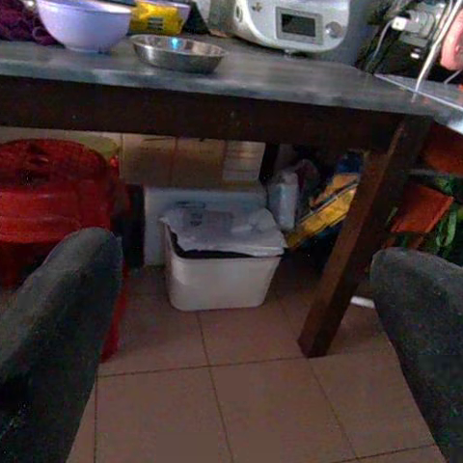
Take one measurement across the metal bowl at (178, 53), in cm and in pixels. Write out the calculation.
True span ≈ 13.1 cm
Edge pixels: (134, 47), (220, 60)
Span in the image = √((220 - 134)² + (60 - 47)²) = 87 px
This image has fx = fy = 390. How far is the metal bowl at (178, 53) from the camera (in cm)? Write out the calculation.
Distance = focal length × true span / span in the image = 390 × 13.1 / 87 = 58.7 cm
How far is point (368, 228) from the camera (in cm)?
85.1
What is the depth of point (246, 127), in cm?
65.6
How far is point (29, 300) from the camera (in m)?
0.068
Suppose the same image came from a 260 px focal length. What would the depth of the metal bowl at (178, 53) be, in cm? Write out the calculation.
Distance = focal length × true span / span in the image = 260 × 13.1 / 87 = 39.1 cm
